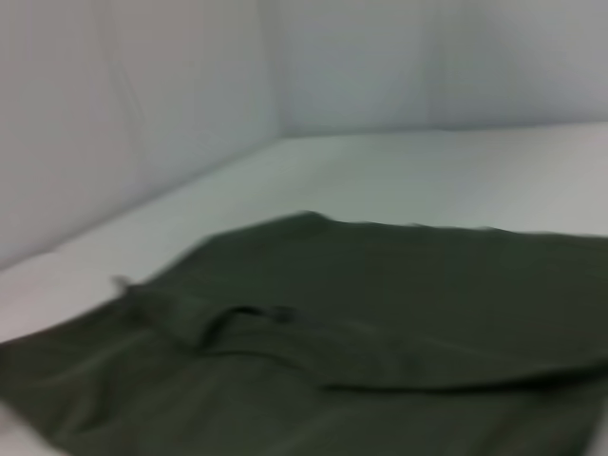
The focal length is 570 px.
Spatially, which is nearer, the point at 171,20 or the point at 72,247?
the point at 72,247

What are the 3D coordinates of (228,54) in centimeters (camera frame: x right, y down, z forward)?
(-16.7, -36.2, 119.4)

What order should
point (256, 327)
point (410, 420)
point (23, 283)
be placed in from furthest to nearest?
point (23, 283) > point (256, 327) > point (410, 420)

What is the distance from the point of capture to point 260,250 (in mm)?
731

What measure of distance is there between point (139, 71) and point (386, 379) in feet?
2.68

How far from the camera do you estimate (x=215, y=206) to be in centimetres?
97.0

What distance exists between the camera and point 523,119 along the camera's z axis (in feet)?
3.29

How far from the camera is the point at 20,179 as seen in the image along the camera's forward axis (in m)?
0.91

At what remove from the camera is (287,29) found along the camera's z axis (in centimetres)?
123.7

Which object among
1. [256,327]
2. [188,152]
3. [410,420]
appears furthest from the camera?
[188,152]

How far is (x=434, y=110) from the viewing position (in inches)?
43.25

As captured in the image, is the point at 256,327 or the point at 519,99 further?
the point at 519,99

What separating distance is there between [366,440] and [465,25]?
2.700 feet

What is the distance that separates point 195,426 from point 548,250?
37.1 centimetres

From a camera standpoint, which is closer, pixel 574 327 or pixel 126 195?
pixel 574 327

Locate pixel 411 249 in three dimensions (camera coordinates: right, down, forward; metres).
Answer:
(0.113, 0.022, 0.638)

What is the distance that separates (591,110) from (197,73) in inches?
28.14

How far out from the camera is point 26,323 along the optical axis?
2.265 ft

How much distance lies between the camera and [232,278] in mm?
668

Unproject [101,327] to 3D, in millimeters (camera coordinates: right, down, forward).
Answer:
(-218, 102, 606)

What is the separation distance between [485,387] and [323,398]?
0.11 meters

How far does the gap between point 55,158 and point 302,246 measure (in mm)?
489

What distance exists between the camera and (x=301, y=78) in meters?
1.27
